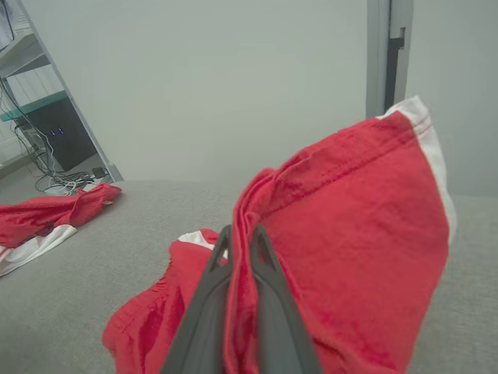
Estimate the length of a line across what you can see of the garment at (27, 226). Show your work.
True span ≈ 8.2 cm
Edge pixels: (15, 205), (42, 254)
Span in pixels = √((42 - 15)² + (254 - 205)²) = 56 px
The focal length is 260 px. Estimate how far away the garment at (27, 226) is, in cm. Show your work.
Distance = focal length × true span / span in pixels = 260 × 8.2 / 56 = 38.1 cm
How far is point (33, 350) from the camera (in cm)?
23.0
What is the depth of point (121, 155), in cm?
102.6
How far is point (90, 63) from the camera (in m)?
0.804
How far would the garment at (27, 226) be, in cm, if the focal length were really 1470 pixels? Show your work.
Distance = focal length × true span / span in pixels = 1470 × 8.2 / 56 = 215.2 cm
